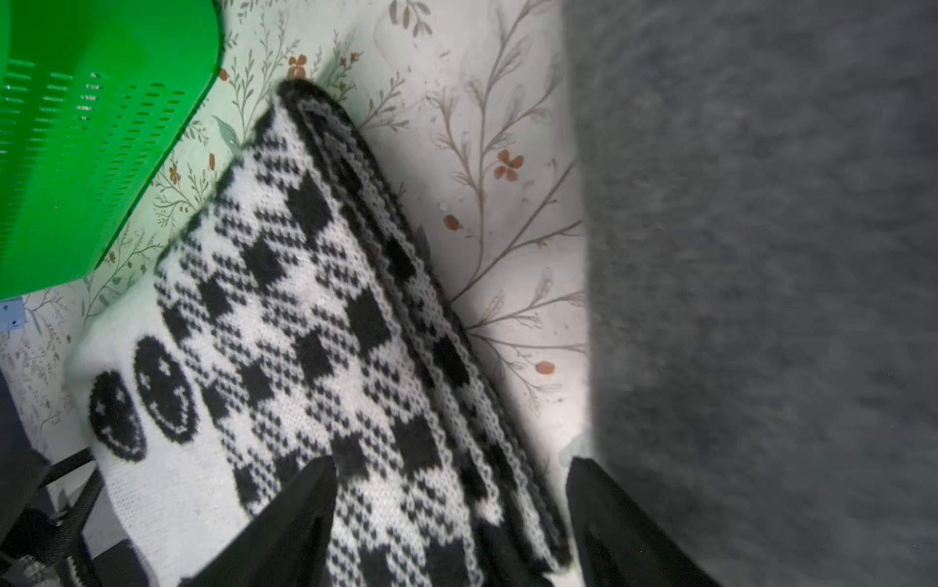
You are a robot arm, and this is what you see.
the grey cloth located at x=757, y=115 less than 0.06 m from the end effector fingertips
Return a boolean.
false
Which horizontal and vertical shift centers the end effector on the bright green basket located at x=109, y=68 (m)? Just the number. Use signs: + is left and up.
(0.169, 0.106)
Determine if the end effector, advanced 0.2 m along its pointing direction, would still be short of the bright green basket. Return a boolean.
false
